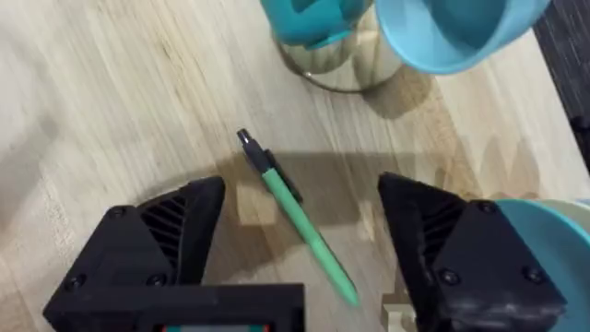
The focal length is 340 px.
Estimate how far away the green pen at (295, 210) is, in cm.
23.4
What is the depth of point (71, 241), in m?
0.223
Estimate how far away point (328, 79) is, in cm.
23.2
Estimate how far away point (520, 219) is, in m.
0.200
